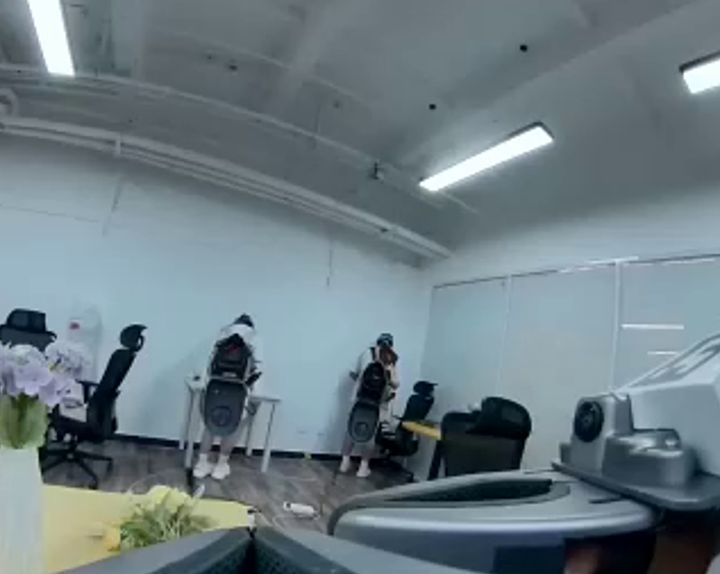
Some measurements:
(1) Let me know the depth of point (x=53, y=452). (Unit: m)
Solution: roughly 1.739 m
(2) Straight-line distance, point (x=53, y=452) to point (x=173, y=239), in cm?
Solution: roughly 253.2 cm
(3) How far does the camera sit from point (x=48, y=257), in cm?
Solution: roughly 264.2 cm
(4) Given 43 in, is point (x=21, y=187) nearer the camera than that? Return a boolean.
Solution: false
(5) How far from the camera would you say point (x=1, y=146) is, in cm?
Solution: roughly 245.9 cm
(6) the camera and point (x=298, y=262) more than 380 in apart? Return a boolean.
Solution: false
